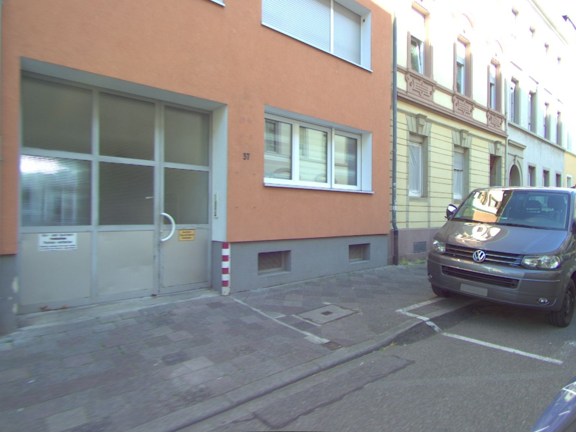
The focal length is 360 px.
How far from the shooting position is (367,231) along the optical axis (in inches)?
327

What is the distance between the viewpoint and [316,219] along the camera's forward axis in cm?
727

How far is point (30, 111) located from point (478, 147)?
42.8ft

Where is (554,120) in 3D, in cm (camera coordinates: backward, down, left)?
(-1837, -473, -1371)

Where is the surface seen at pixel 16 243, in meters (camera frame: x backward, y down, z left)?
(-4.09, 0.30, 3.11)

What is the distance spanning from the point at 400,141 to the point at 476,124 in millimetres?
4588

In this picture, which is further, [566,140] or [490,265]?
[566,140]

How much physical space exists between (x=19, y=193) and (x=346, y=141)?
642 cm

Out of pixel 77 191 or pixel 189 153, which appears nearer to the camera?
pixel 77 191

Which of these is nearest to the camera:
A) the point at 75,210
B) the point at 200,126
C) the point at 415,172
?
the point at 75,210

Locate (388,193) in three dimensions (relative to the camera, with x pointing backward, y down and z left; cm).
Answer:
(-885, -53, -250)

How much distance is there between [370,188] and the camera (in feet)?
27.9

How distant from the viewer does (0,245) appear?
4.00m

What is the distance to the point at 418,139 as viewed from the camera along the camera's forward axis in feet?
33.9

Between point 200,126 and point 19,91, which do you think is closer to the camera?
point 19,91

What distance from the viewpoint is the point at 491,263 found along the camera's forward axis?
4951mm

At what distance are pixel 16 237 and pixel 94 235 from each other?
3.37 ft

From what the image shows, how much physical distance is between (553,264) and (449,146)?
7.16m

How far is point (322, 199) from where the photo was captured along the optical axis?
7.34 meters

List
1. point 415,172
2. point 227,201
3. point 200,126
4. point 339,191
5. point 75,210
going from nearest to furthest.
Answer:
point 75,210 → point 227,201 → point 200,126 → point 339,191 → point 415,172

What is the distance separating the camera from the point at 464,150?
12144 millimetres

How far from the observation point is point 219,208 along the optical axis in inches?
240

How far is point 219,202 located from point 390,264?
487cm
